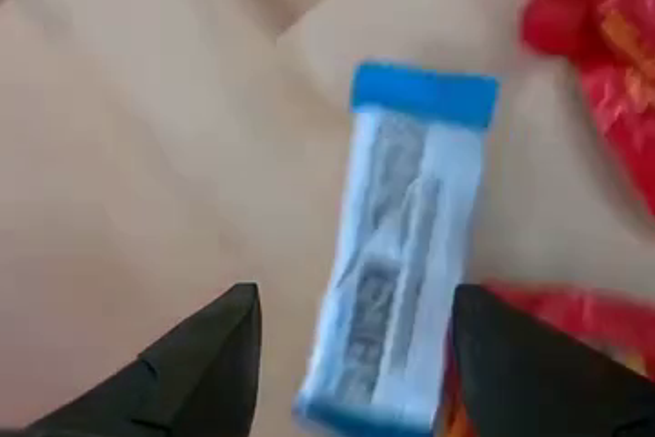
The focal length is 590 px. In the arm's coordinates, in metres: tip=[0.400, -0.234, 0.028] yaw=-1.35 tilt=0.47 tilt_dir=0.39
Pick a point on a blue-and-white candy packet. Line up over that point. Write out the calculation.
Blue-and-white candy packet: at (397, 270)
Spot straight below the gripper: (363, 308)
Gap right in the picture ≈ 0.008 m
Gap up in the picture ≈ 0.008 m
Picture right, in the arm's axes = (cos(yaw), sin(yaw)) = (cos(-1.35), sin(-1.35)) = (0.219, -0.976)
Picture up, in the arm's axes = (-sin(yaw), cos(yaw)) = (0.976, 0.219)
Move = gap right × picture right + gap up × picture up = 0.008 × (0.219, -0.976) + 0.008 × (0.976, 0.219) = (0.010, -0.006) m
New position = tip + move = (0.400, -0.234) + (0.010, -0.006) = (0.410, -0.240) m
Length of the move = √(0.010² + (-0.006)²) = 0.012 m
Lined up already (within 0.02 m)? 0.012 < 0.02, so yes
